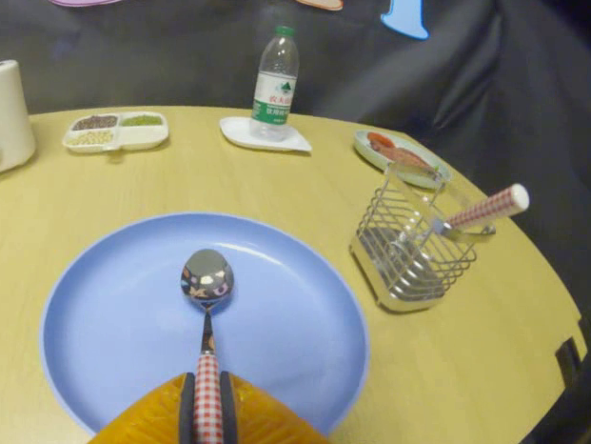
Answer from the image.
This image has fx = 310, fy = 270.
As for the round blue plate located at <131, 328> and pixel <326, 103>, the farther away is pixel <326, 103>.
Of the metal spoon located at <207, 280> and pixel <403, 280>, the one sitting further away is pixel <403, 280>.
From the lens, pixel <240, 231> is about 256 mm away.
